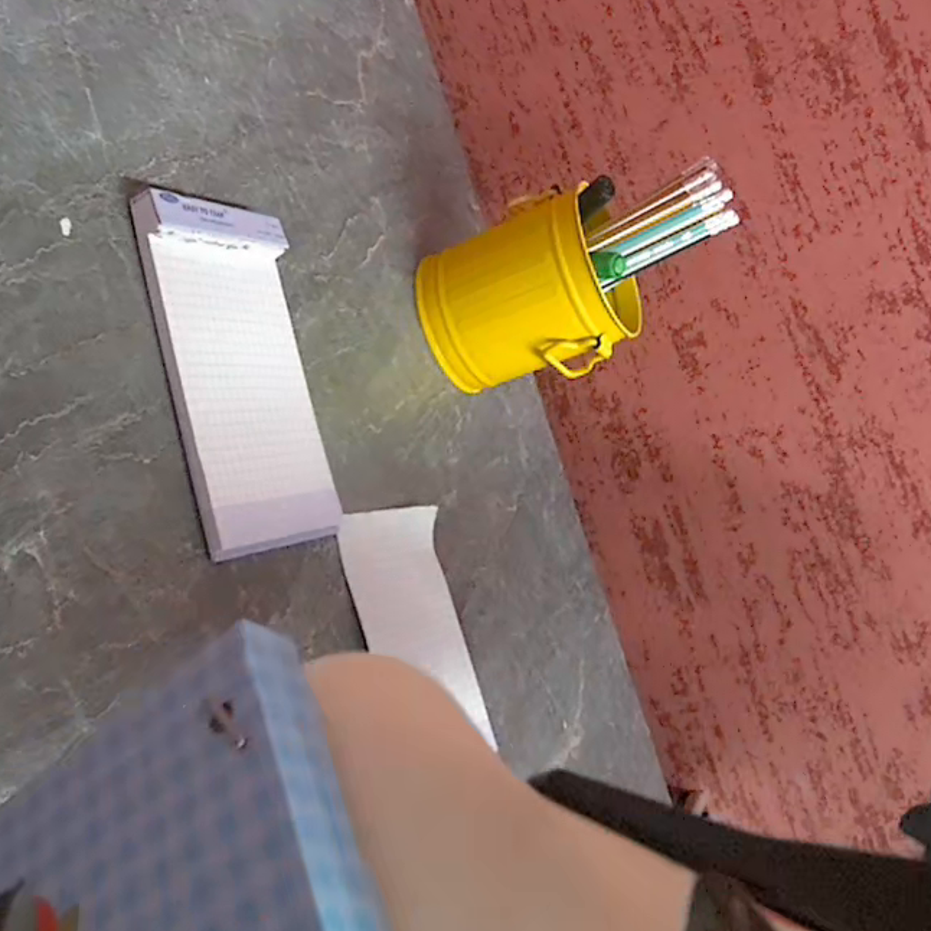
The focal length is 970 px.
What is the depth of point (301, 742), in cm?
15.6
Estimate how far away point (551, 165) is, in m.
0.81
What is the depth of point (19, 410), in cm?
33.5
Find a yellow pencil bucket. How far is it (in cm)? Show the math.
Pixel: (522, 312)
Edge pixels: (435, 355), (592, 268)
Size in the image = √((592 − 435)² + (355 − 268)²) = 179 px
True size ≈ 11.2 cm
Depth = focal length × true size / size in the image = 970 × 11.2 / 179 = 60.7 cm
